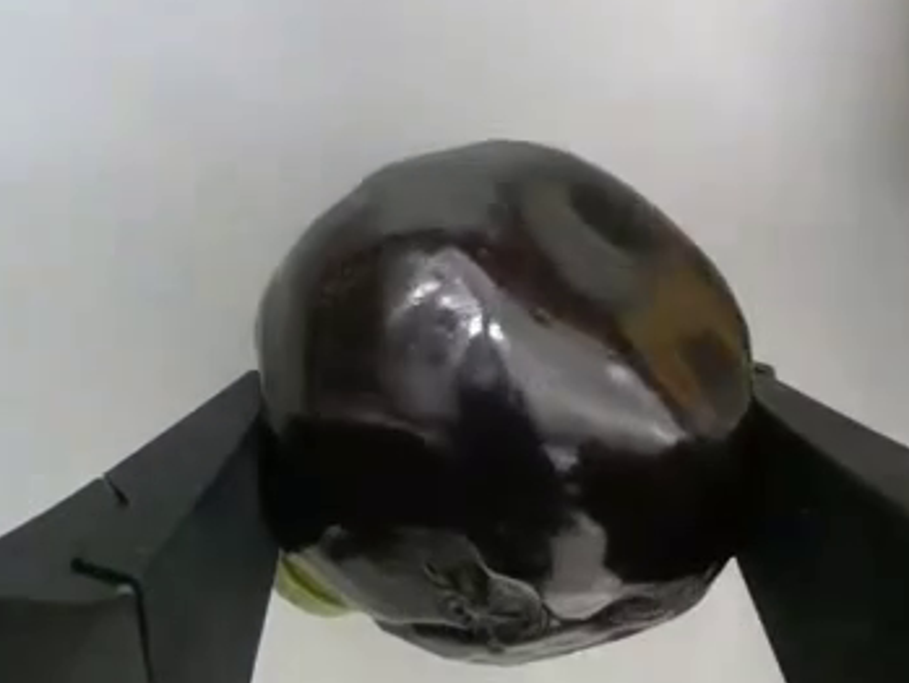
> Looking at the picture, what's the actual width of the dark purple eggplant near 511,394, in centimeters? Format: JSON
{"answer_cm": 5.2}
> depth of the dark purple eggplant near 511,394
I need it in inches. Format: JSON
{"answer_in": 3.3}
